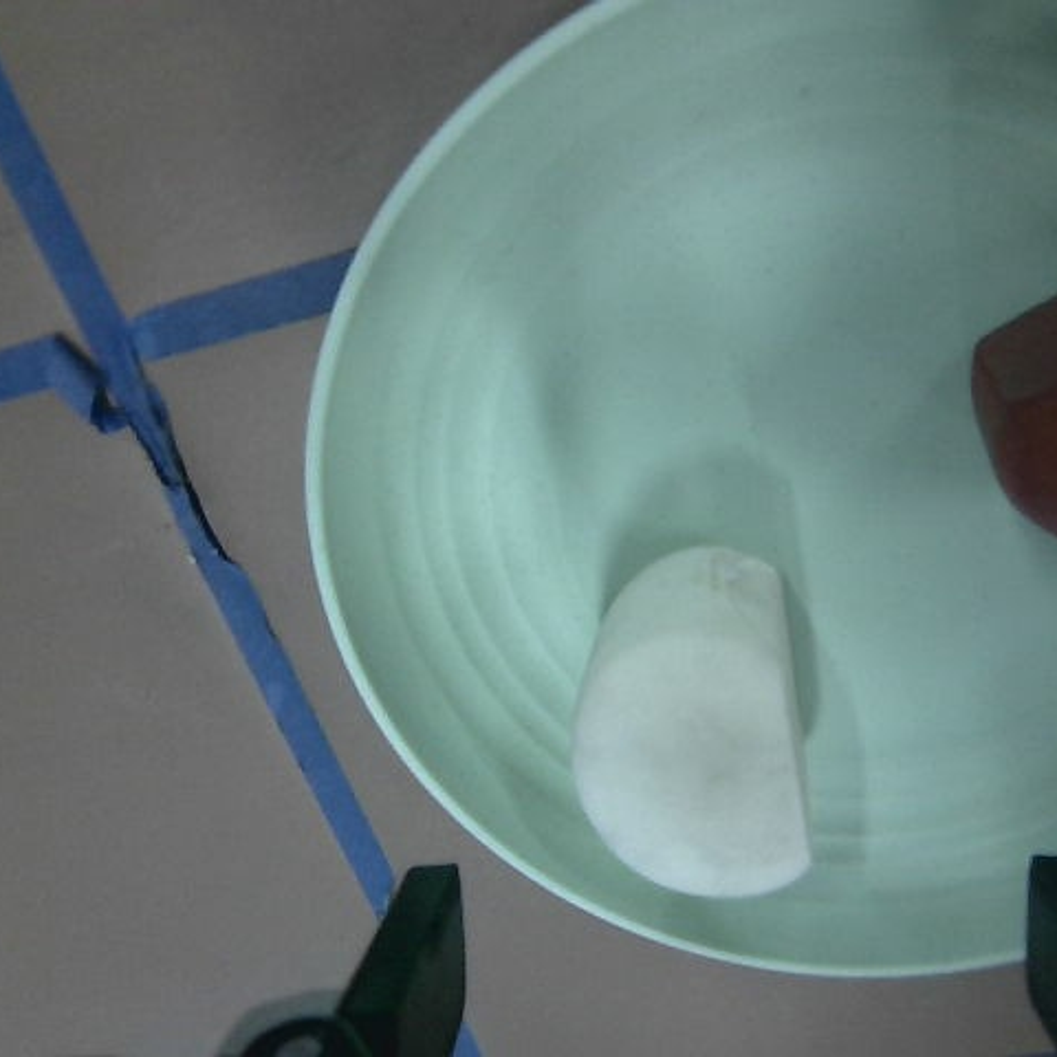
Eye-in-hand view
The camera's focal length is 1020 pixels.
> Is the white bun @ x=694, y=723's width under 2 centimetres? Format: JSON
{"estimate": false}
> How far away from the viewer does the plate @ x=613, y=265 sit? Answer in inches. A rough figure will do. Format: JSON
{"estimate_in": 7}
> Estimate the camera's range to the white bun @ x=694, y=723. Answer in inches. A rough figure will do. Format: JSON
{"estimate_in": 7}
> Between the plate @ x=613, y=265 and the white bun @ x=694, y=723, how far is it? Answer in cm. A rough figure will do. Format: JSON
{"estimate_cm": 8}
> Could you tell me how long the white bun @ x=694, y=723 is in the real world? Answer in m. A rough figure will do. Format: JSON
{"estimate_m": 0.06}
